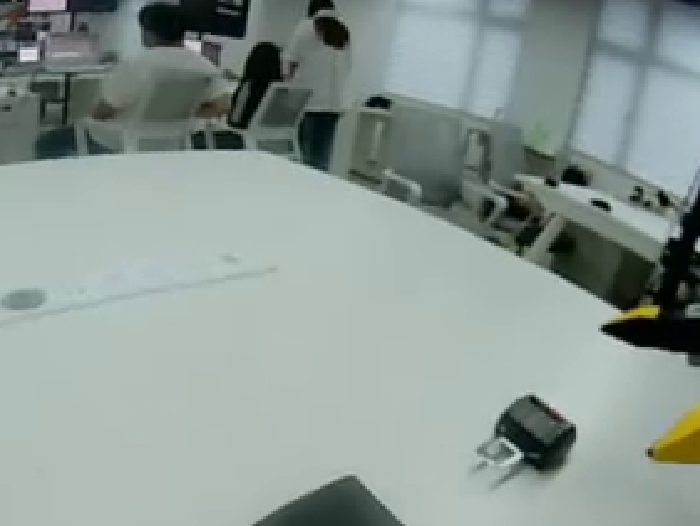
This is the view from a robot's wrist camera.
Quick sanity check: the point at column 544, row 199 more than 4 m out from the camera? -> No.
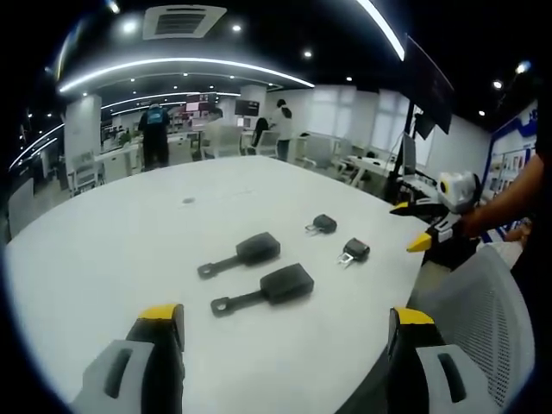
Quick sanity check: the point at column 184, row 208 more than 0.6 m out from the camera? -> No.
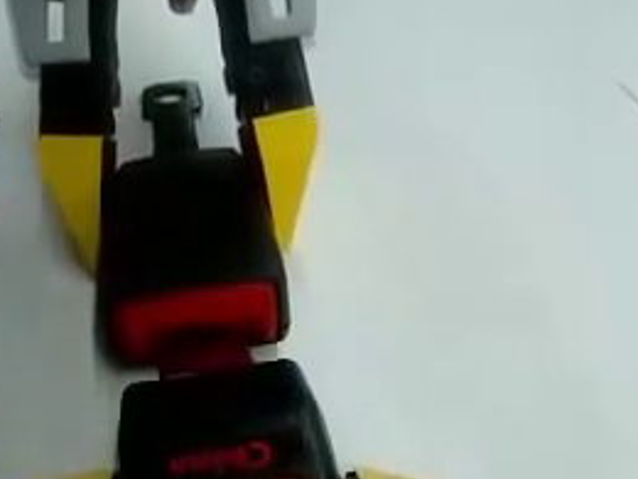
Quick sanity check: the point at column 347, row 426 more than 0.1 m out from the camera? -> Yes.
